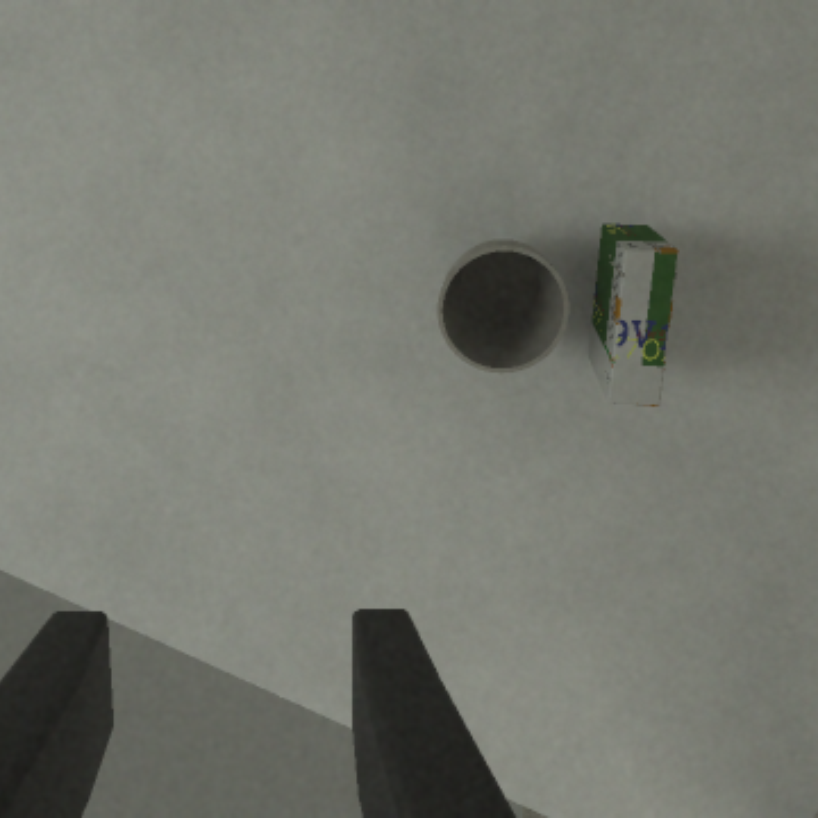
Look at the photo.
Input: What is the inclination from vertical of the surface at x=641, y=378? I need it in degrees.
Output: 90 degrees
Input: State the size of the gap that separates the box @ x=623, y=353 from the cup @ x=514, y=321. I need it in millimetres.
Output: 16 millimetres
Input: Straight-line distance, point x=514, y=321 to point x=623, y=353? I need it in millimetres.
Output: 79 millimetres
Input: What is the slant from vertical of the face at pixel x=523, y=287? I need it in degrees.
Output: 90 degrees
